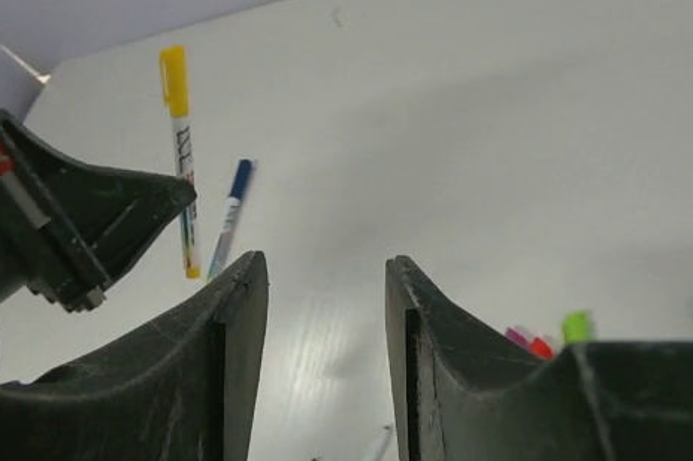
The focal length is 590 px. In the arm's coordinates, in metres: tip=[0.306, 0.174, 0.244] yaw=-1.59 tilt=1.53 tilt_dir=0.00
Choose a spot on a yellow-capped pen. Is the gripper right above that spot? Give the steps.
Yellow-capped pen: pixel (173, 57)
Spot straight below the gripper: (530, 459)
Offset right in the picture ≈ -0.127 m
Offset up in the picture ≈ 0.187 m
Picture right, in the arm's axes = (cos(yaw), sin(yaw)) = (cos(-1.59), sin(-1.59)) = (-0.019, -1.000)
Picture up, in the arm's axes = (-sin(yaw), cos(yaw)) = (1.000, -0.019)
Move = offset right · picture right + offset up · picture up = -0.127 · (-0.019, -1.000) + 0.187 · (1.000, -0.019) = (0.189, 0.123) m
Goal = tip + move = (0.306, 0.174) + (0.189, 0.123) = (0.495, 0.297) m
Length of the move = √(0.189² + 0.123²) = 0.225 m
Lined up (within 0.02 m)? 0.225 ≥ 0.02, so no
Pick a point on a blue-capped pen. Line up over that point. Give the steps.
Blue-capped pen: pixel (245, 166)
Spot straight below the gripper: (530, 459)
Offset right in the picture ≈ -0.208 m
Offset up in the picture ≈ 0.270 m
Picture right, in the arm's axes = (cos(yaw), sin(yaw)) = (cos(-1.59), sin(-1.59)) = (-0.019, -1.000)
Picture up, in the arm's axes = (-sin(yaw), cos(yaw)) = (1.000, -0.019)
Move = offset right · picture right + offset up · picture up = -0.208 · (-0.019, -1.000) + 0.270 · (1.000, -0.019) = (0.274, 0.203) m
Goal = tip + move = (0.306, 0.174) + (0.274, 0.203) = (0.580, 0.377) m
Length of the move = √(0.274² + 0.203²) = 0.341 m
Lined up before the move (within 0.02 m)? 0.341 ≥ 0.02, so no
